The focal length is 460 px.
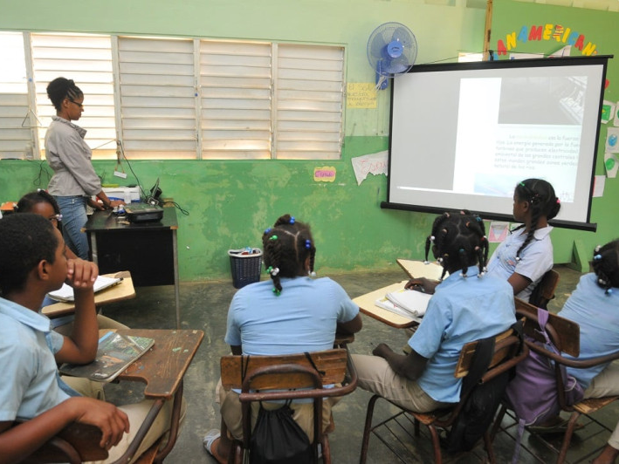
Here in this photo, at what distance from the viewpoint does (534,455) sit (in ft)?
6.36

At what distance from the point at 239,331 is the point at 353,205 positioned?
3239 mm

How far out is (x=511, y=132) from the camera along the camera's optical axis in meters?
3.94

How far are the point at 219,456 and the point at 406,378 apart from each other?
2.98 feet

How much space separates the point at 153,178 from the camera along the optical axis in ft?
14.0

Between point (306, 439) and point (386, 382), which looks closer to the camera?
point (306, 439)

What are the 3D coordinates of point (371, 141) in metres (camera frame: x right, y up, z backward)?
(0.63, 0.92, -4.68)

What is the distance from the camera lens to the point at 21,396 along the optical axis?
1.06 meters

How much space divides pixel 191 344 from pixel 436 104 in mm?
3454

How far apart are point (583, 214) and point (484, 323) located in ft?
8.70

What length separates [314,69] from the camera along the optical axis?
4.45 meters

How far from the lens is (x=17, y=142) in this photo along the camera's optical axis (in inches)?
158

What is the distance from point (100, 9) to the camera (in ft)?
12.8

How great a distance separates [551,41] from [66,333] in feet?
16.3

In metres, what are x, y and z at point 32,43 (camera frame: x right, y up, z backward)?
(-2.37, 1.62, -3.92)

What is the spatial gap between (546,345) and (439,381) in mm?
499

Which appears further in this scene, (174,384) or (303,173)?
(303,173)

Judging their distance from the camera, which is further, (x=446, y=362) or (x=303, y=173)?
(x=303, y=173)

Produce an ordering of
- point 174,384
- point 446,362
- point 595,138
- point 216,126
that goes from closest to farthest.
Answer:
point 174,384
point 446,362
point 595,138
point 216,126

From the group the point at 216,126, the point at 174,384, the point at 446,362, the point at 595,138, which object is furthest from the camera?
the point at 216,126

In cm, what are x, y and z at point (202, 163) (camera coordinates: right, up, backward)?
(-101, 65, -435)

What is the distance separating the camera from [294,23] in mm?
4285

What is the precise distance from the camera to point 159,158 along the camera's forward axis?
4.29 m
